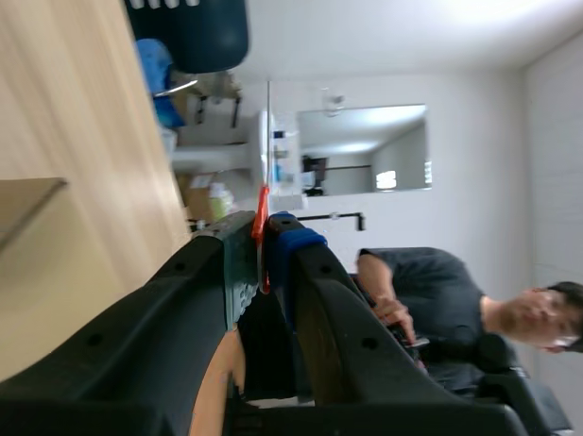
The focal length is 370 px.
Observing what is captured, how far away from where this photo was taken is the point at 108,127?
0.395m

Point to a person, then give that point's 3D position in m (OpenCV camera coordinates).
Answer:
[444,312], at (0.448, 0.278, 1.068)

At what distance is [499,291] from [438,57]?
5.811 feet

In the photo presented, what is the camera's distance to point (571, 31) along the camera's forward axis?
85.31 inches

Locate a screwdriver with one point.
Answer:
(269,142)

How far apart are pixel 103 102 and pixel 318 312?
0.400 m

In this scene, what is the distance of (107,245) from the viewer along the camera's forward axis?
0.382 m

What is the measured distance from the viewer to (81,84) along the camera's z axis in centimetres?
35.1

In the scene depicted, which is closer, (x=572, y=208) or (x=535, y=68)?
(x=572, y=208)

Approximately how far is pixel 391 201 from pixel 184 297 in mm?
2799

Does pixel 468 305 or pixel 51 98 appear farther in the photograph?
pixel 468 305

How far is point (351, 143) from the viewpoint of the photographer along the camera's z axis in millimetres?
3013

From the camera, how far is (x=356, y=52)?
2.361 metres

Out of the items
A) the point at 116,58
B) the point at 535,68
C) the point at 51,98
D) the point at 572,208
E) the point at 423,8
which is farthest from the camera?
the point at 535,68

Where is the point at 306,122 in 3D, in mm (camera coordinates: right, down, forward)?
(116, -730, 2811)

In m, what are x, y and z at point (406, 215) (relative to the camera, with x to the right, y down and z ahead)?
(0.868, -0.017, 2.763)

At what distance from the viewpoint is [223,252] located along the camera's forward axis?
0.096 m

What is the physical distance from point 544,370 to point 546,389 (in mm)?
2261

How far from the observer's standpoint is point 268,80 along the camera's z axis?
2.726 m
